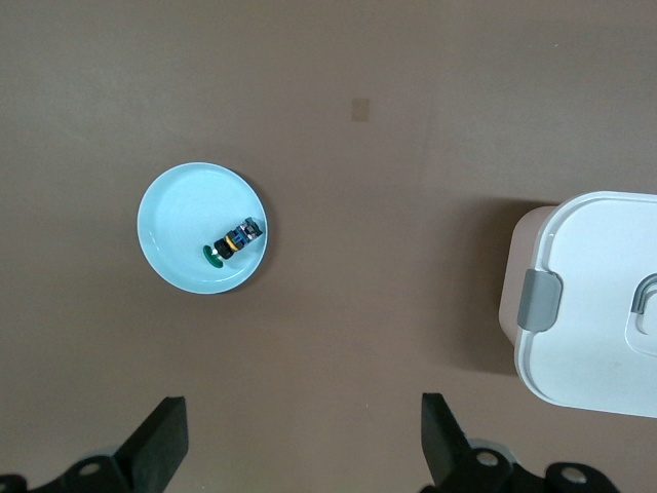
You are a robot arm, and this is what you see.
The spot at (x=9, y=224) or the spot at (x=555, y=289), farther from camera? The spot at (x=9, y=224).
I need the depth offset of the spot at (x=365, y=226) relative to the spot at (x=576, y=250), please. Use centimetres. 16.4 cm.
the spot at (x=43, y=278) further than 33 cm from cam Yes.
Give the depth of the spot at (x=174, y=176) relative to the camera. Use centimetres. 55.4 cm.
